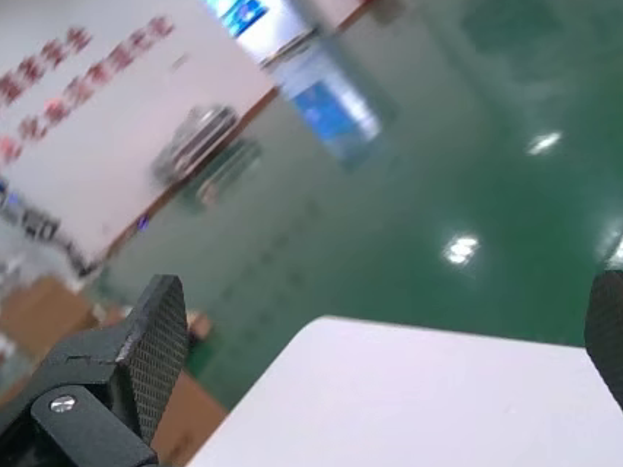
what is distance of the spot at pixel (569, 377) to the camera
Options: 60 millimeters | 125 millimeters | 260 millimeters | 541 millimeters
541 millimeters
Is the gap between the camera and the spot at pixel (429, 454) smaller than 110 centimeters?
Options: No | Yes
Yes
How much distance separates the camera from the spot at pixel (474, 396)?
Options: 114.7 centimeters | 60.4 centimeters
60.4 centimeters
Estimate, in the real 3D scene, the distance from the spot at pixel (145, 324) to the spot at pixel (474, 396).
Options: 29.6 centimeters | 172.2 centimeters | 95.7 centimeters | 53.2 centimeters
53.2 centimeters
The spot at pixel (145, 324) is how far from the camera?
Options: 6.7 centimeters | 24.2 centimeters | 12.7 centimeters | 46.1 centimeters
12.7 centimeters
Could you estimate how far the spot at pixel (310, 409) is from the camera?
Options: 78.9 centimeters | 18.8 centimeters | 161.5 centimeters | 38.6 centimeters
78.9 centimeters
